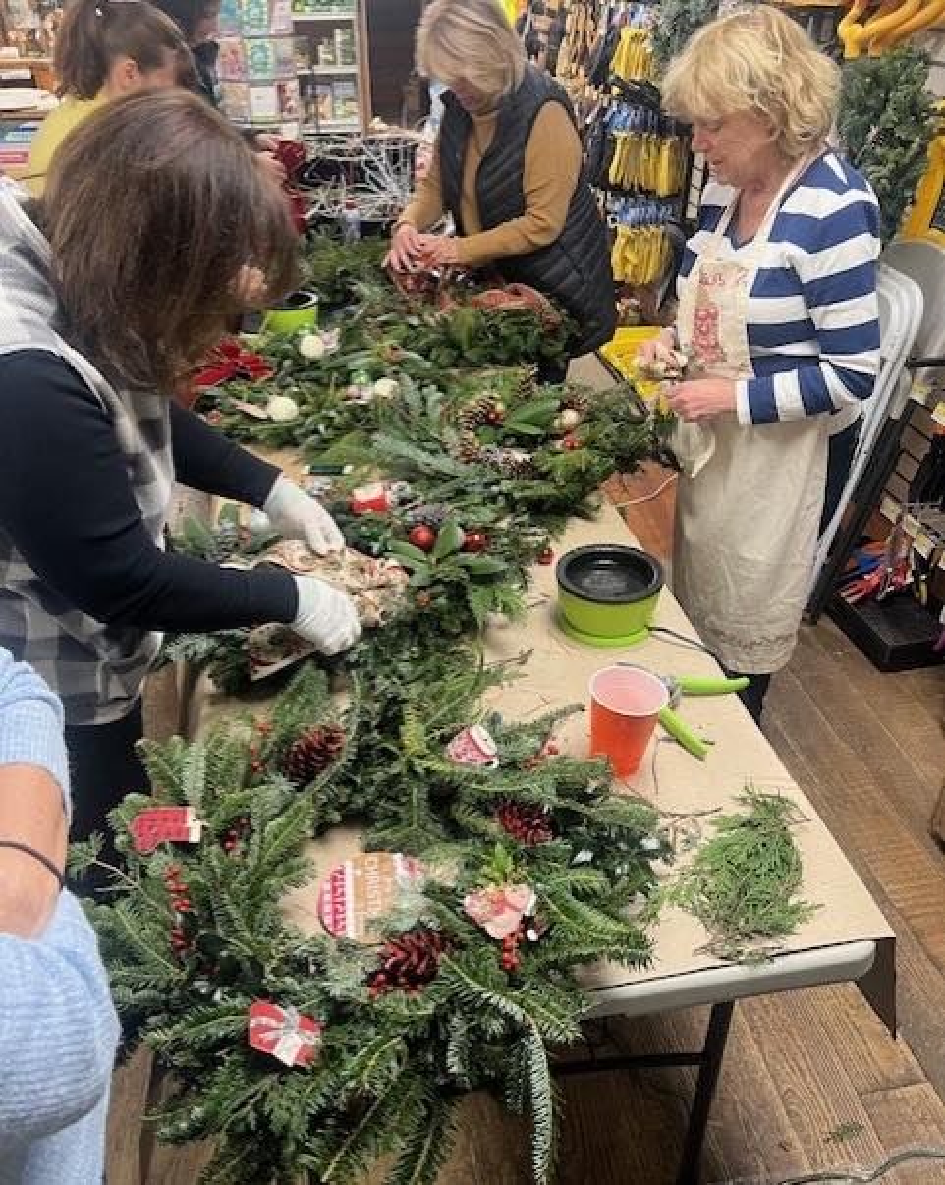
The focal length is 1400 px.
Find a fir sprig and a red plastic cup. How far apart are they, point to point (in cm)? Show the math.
Fir sprig: at (747, 879), depth ~ 154.6 cm
Red plastic cup: at (625, 716), depth ~ 161.7 cm
Offset across the image ~ 21.5 cm
Depth offset = 161.7 - 154.6 = 7.1 cm
Distance = sqrt(offset across the image**2 + depth offset**2) = sqrt(21.5**2 + 7.1**2) = 22.6 cm
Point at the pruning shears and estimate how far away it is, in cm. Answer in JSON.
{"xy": [690, 688], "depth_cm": 179.1}
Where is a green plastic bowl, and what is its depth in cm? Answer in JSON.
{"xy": [608, 594], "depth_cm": 189.4}
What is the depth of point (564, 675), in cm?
182.8
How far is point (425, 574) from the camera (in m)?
1.877
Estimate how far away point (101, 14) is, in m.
2.406
